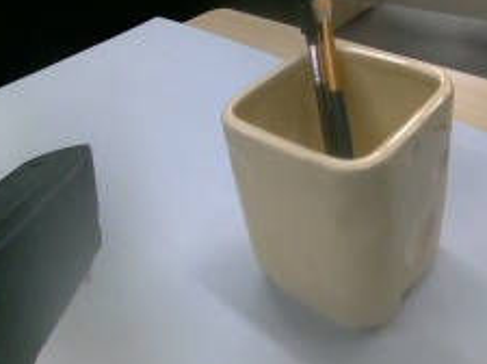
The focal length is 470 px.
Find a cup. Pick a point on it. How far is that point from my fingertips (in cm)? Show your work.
Where the fingertips would meet: pixel (311, 166), depth ≈ 11.2 cm
Cup: pixel (343, 198), depth ≈ 17.2 cm
Forward = object depth - fingertip depth = 17.2 - 11.2 = 6.0 cm
Right of the fingertips ≈ 1.7 cm
Down from the fingertips ≈ 1.6 cm
Total distance = √(forward² + right² + down²) = √(6.0² + 1.7² + 1.6²) = 6.4 cm
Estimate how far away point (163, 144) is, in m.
0.385
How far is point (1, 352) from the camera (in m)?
0.062
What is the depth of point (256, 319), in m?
0.244
